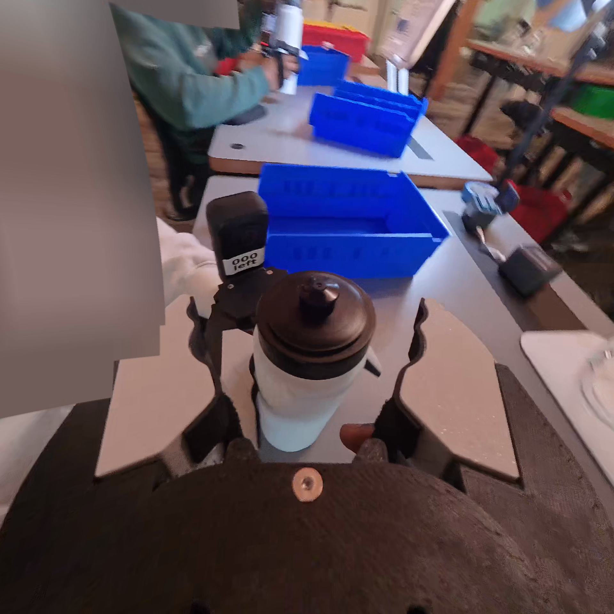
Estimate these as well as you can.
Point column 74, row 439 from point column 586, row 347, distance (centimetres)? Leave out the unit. 61.7
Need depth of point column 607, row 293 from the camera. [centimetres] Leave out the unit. 158.0
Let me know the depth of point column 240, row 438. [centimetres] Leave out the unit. 6.1
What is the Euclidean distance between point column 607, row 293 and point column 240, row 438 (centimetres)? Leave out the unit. 240.1
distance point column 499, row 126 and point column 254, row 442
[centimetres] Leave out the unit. 445.6
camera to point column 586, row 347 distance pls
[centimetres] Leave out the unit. 41.5
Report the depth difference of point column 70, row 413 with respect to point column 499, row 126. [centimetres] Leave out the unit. -308.3
